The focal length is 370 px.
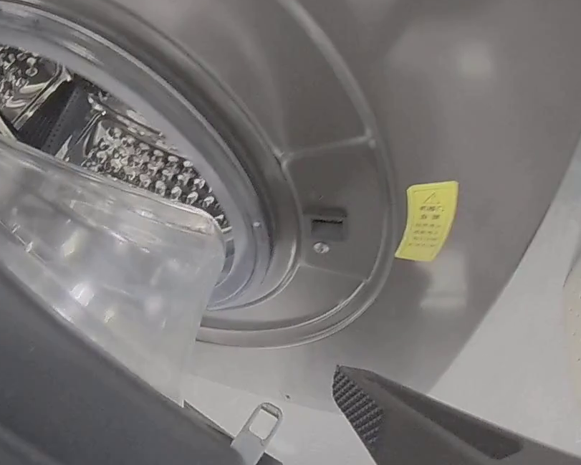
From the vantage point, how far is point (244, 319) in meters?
0.329

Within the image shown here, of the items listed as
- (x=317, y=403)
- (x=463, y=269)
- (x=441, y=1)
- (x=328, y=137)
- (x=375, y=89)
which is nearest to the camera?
(x=441, y=1)

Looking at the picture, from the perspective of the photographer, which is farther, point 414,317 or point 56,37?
point 414,317

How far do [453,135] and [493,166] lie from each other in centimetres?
2.2

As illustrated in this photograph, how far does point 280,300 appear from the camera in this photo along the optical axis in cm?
27.8

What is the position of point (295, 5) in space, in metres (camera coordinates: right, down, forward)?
(0.005, -0.066, 0.102)

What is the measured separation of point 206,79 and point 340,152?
6.1 cm

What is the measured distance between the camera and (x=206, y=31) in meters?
0.116

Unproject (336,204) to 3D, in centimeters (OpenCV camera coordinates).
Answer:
(2.1, -1.3, 18.0)

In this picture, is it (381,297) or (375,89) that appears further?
(381,297)

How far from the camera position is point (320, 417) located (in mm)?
566

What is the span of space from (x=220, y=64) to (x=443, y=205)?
10.5 cm

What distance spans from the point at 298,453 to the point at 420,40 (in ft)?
1.899

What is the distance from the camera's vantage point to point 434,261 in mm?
192

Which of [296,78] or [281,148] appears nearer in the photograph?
[296,78]

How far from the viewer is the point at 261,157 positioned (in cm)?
17.0

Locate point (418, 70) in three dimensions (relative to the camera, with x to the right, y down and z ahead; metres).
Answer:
(0.042, -0.048, 0.113)

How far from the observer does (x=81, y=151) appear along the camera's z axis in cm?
49.4

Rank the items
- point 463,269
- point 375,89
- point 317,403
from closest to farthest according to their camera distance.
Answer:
point 375,89
point 463,269
point 317,403

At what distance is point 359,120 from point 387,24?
39mm

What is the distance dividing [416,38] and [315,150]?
0.062 m

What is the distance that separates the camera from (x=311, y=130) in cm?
14.6

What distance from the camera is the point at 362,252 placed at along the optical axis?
0.665ft
